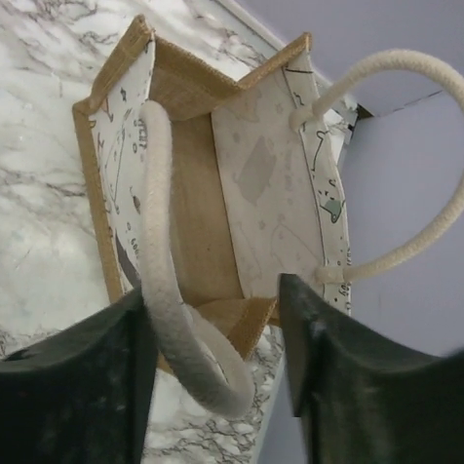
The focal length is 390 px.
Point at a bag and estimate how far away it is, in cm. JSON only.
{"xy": [216, 195], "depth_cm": 38.9}
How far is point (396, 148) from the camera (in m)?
0.480
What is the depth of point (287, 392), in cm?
43.1
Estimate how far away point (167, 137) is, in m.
0.157
